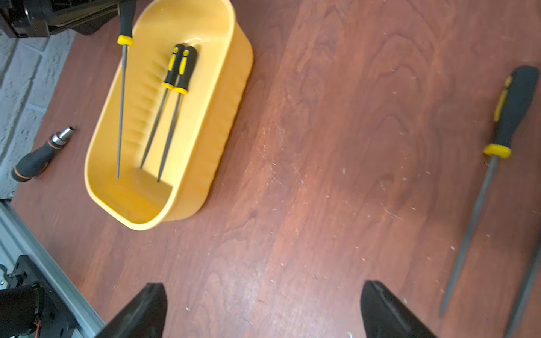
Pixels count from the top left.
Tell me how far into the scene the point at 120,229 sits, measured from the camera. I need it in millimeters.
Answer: 355
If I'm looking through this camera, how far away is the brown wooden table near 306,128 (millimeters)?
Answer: 256
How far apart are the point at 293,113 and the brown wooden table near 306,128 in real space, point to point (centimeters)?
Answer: 2.3
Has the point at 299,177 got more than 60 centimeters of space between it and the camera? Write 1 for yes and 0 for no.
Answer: 0
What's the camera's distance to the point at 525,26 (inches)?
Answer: 7.6
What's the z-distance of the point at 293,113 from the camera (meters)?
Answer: 0.265
